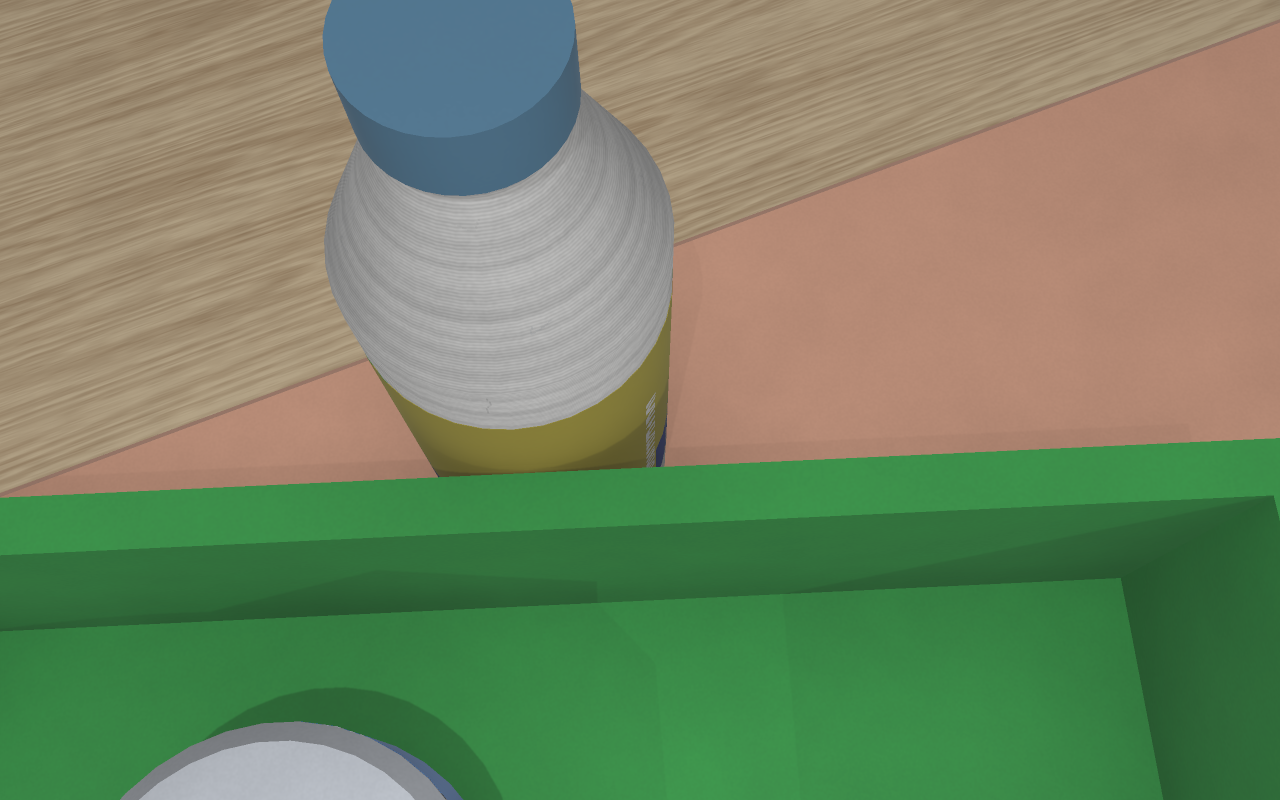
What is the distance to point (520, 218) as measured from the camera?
0.154 meters

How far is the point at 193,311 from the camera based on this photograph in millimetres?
1118

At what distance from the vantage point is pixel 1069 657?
0.269 m

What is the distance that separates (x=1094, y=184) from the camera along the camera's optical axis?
316 mm

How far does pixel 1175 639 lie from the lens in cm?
24.9

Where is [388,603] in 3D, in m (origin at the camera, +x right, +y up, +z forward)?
(-0.057, -0.046, 0.263)

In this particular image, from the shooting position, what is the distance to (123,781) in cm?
26.1

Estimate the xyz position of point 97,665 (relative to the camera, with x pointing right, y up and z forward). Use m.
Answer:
(-0.126, -0.062, 0.270)

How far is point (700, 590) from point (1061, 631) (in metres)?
0.085

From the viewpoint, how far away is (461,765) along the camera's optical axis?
26.2cm

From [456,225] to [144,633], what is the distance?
0.557 feet

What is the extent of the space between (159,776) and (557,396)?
0.397 ft

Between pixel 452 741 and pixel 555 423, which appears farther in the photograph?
pixel 452 741

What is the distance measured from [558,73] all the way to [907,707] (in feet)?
0.600

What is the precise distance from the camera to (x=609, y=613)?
27.3 cm

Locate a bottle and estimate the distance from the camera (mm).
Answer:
(498, 239), 155 mm

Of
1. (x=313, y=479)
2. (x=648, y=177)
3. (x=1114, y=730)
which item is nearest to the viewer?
(x=648, y=177)

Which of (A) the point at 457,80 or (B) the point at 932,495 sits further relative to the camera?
(B) the point at 932,495
